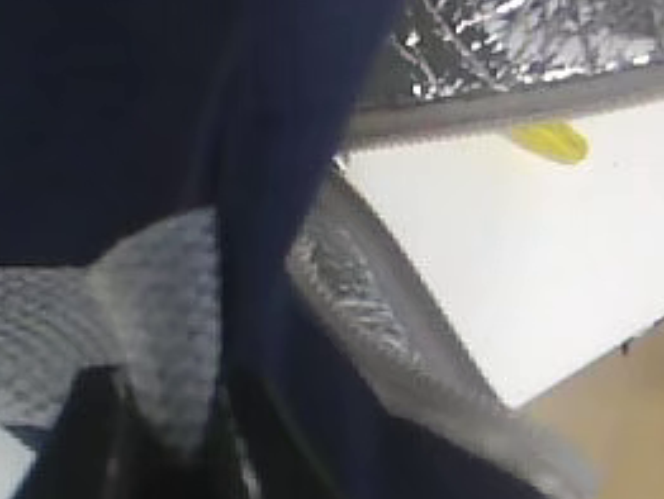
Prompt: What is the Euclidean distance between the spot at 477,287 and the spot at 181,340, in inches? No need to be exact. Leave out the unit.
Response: 10

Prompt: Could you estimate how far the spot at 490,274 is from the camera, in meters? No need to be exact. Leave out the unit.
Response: 0.37

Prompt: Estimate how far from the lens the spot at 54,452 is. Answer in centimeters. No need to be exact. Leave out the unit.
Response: 10

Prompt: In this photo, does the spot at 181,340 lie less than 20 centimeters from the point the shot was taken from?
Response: yes

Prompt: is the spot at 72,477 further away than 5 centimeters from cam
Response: yes

